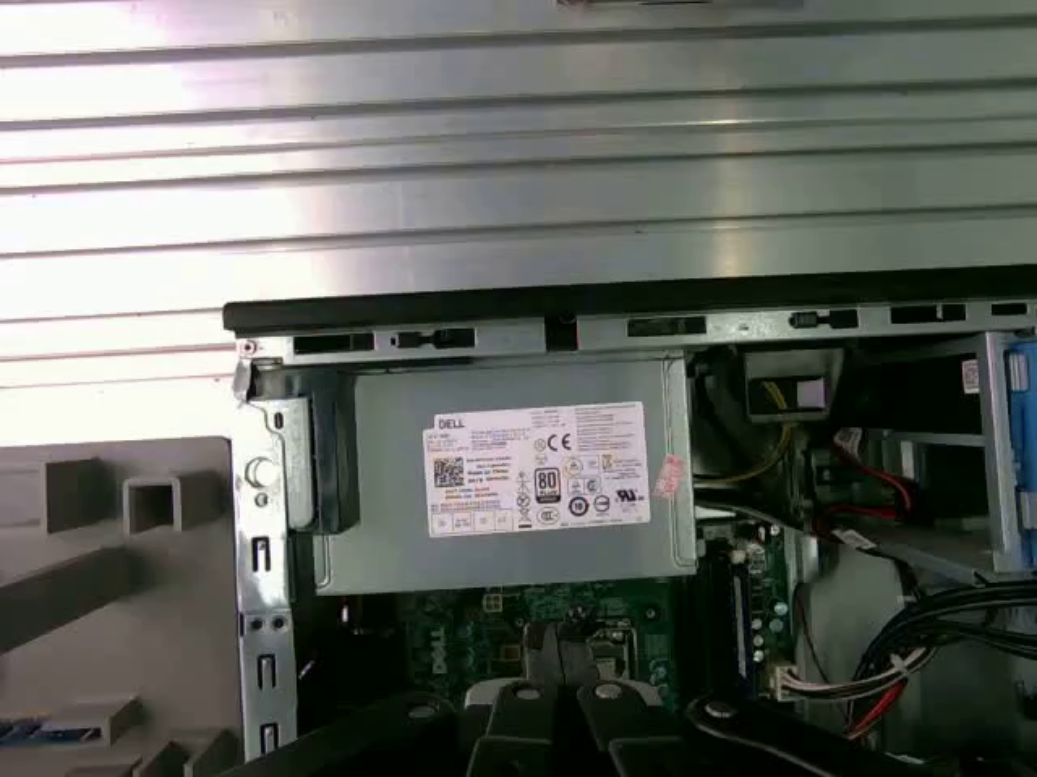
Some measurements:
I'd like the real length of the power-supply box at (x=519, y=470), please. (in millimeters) approximately 115 mm
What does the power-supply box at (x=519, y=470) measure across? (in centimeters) approximately 7.8 cm
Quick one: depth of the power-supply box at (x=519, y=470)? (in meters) approximately 0.224 m
